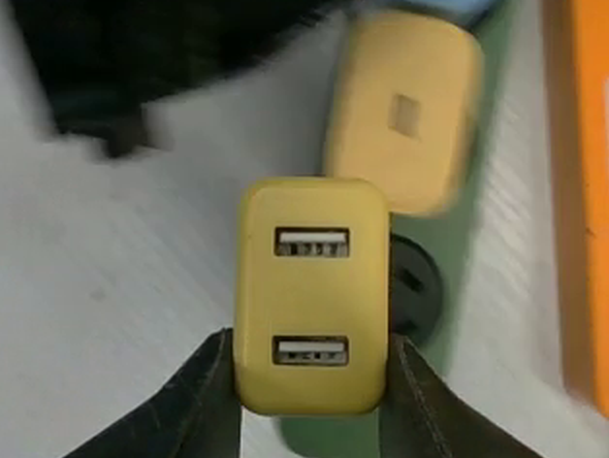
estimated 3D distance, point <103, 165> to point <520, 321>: 0.140m
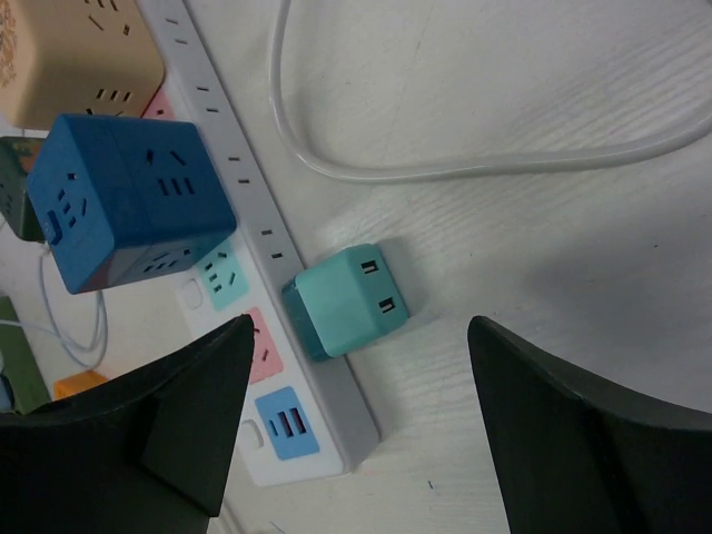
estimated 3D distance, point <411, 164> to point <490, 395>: 0.101m
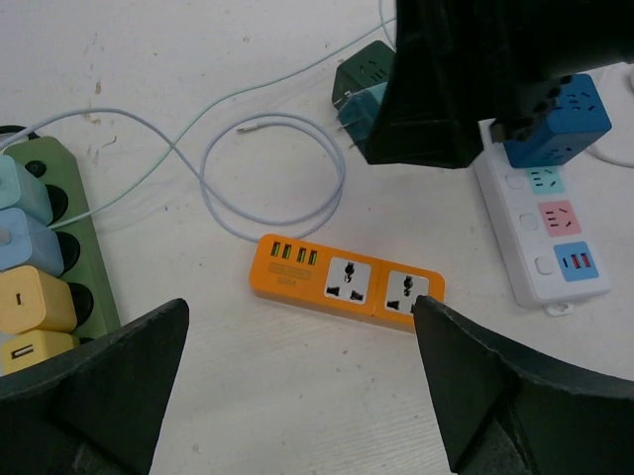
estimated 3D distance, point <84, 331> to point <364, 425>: 0.223m
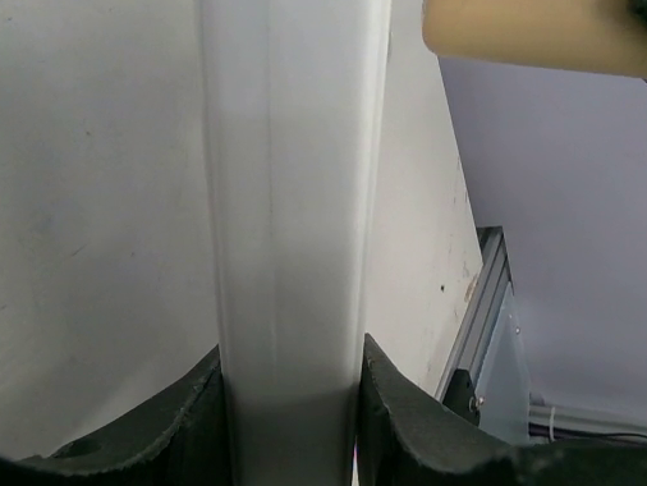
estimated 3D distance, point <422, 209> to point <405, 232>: 0.038m
